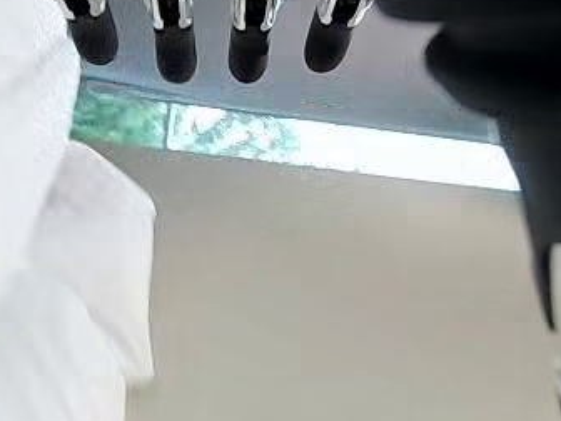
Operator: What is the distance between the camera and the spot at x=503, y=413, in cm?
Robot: It's 90.6 cm away.
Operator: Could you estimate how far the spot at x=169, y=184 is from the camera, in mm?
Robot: Close to 1095 mm.
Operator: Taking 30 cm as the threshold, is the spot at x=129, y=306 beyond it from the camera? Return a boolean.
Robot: True
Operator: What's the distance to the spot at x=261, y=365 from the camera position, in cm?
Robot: Close to 86.2 cm.
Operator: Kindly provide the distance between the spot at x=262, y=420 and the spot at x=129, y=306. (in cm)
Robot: Roughly 26.1 cm.
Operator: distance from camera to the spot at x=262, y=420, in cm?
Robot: Roughly 80.4 cm from the viewpoint.
